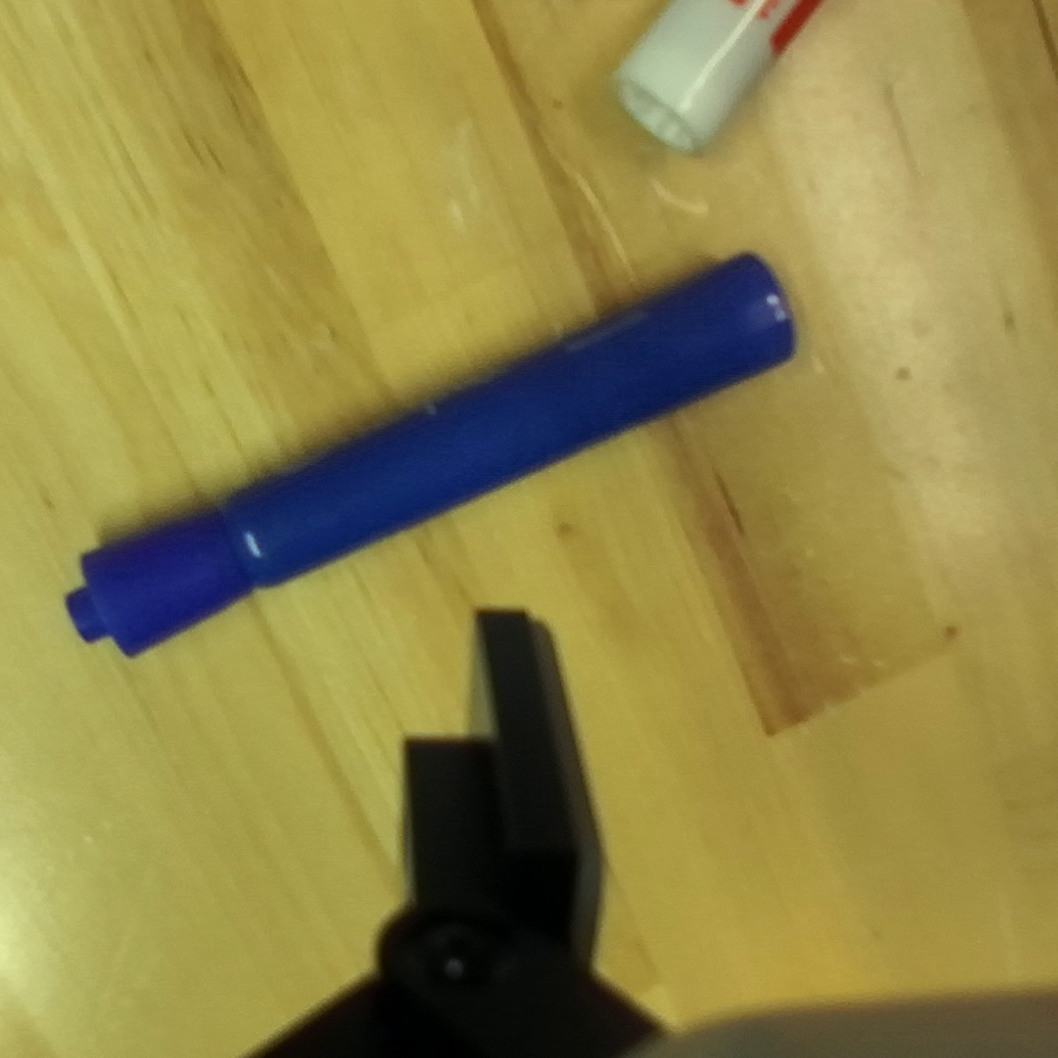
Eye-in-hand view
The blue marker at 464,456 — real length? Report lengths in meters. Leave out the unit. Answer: 0.12
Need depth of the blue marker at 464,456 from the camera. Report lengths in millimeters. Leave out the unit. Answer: 223
